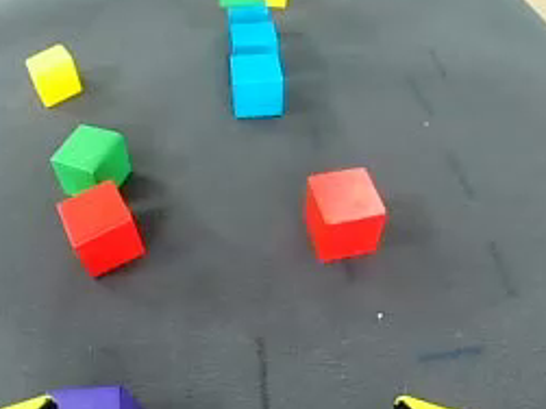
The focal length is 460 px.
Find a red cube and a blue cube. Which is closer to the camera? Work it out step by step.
Red cube: at (346, 216), depth ≈ 19.9 cm
Blue cube: at (255, 72), depth ≈ 26.6 cm
Depths: 19.9 < 26.6
Closer to the camera: red cube
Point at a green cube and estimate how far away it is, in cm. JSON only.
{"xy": [90, 159], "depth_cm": 22.8}
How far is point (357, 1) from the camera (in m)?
0.380
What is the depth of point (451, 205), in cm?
23.8
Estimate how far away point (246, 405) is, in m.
0.183
